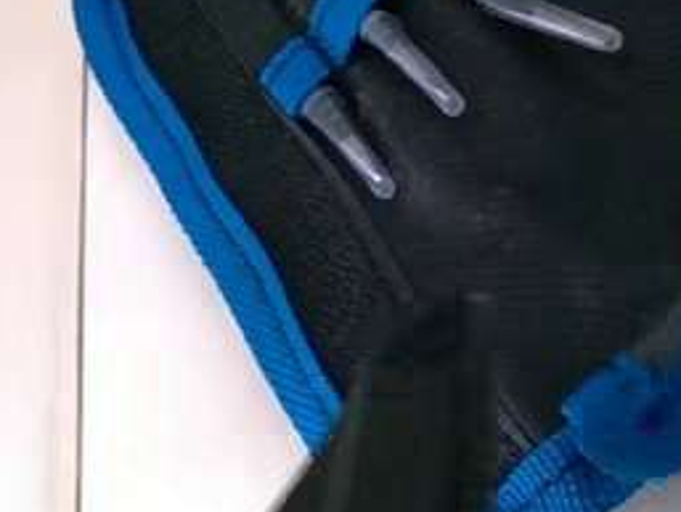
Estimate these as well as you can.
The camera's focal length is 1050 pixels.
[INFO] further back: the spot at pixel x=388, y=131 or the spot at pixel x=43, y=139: The spot at pixel x=43, y=139
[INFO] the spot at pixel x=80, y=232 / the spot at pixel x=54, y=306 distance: 16 millimetres
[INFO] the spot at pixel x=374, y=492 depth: 67 millimetres
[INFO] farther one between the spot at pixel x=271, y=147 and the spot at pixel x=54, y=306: The spot at pixel x=54, y=306
